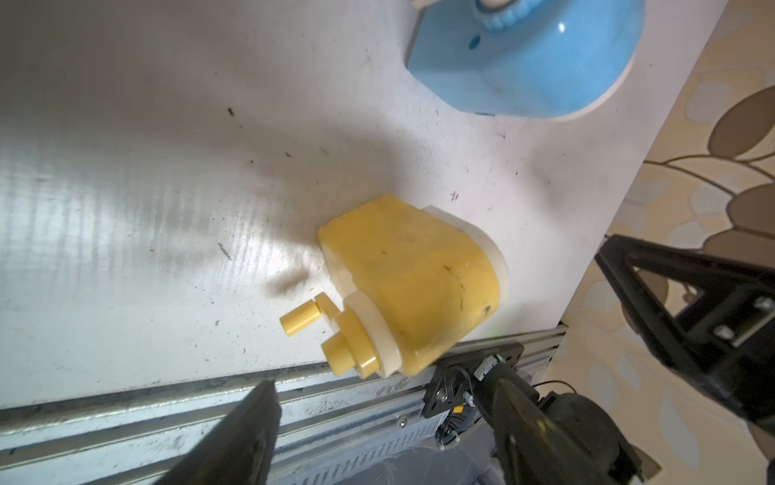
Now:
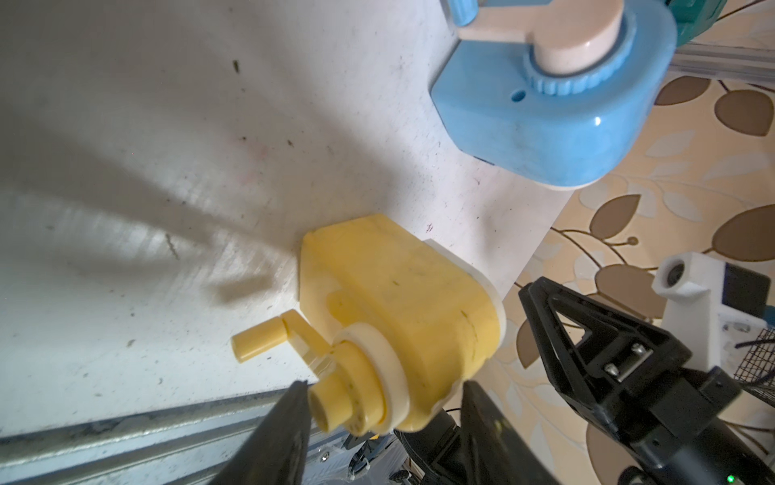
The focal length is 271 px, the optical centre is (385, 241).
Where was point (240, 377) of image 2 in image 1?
[304, 348]
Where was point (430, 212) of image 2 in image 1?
[450, 181]
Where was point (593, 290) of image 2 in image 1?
[727, 226]
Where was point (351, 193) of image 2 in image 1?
[356, 181]
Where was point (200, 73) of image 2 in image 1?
[208, 125]
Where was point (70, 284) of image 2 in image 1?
[171, 285]
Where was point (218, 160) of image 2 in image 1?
[238, 182]
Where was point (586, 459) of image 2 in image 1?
[747, 439]
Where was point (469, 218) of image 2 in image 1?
[504, 177]
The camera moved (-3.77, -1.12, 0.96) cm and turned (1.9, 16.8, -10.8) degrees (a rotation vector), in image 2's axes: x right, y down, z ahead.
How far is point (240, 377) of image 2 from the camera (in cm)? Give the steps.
In image 1: (304, 348)
Lens distortion: small, but non-square pixels can throw off triangulation
Depth ≈ 14.2 cm
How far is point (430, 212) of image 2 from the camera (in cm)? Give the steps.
In image 1: (450, 181)
Lens distortion: small
With the camera's turn undone = (450, 181) rotated by (-1.9, -16.8, 10.8) degrees = (378, 197)
Disparity in x = 378 - 430 = -52 px
Pixels from centre = 378 - 385 = -7 px
Depth = (focal length · move right - pixels from centre · move ahead) / disparity = (271 · (-3.77) - (-7) · 0.96) / (-52) = (-1021.67 - (-6.72)) / (-52) = -1014.95 / (-52) = 19.5 cm
